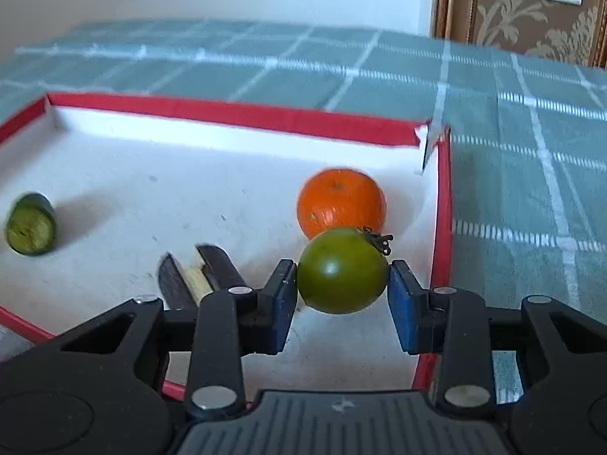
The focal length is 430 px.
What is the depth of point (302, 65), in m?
0.44
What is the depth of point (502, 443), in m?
0.04
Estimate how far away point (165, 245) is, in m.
0.21
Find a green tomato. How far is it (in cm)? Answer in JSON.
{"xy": [340, 268], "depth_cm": 12.7}
